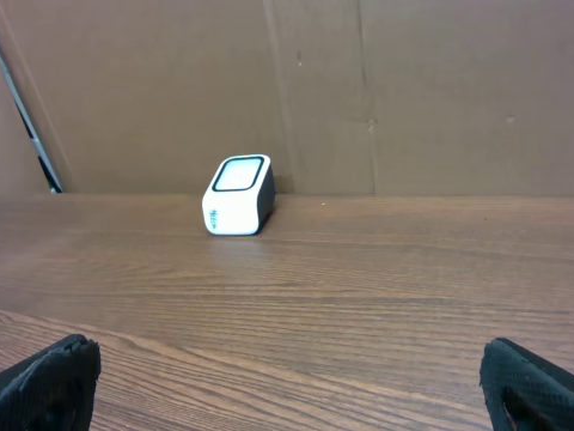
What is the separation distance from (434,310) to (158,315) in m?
0.298

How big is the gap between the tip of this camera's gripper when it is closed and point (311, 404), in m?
0.237

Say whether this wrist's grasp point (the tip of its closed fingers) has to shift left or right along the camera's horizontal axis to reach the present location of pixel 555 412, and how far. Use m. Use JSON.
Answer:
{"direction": "right", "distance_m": 0.047}

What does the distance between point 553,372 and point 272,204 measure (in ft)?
1.900

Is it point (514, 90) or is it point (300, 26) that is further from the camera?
point (300, 26)

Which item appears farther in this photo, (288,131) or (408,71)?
(288,131)

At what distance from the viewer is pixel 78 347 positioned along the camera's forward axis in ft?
0.285

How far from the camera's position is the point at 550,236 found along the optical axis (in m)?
0.451

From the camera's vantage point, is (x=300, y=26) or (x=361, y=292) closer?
(x=361, y=292)

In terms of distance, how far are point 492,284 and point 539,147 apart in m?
0.246

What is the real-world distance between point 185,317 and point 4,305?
28.0cm

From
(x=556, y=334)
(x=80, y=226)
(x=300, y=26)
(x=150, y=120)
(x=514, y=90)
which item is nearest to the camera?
(x=556, y=334)

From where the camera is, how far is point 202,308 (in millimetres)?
442

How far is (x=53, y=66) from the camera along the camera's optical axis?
2.819 feet

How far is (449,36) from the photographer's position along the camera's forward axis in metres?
0.501

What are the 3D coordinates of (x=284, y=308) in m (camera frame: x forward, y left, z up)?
(0.417, 0.003, -0.099)

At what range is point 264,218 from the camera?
0.631 meters

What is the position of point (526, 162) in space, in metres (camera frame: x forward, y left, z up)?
(0.533, -0.338, 0.075)

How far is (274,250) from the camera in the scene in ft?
1.749

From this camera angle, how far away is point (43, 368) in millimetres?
75

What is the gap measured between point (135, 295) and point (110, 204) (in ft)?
1.370

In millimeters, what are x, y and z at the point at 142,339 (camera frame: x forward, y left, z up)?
(409, 151, -130)

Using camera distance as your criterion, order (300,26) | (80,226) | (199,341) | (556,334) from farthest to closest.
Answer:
1. (80,226)
2. (300,26)
3. (199,341)
4. (556,334)

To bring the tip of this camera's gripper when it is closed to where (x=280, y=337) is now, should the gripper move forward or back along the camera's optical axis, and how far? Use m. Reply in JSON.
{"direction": "forward", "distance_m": 0.282}

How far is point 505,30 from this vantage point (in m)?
0.473

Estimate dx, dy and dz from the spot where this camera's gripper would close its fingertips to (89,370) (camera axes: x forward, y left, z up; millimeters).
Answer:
(-3, 49, -2)

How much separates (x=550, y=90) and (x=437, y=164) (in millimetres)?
171
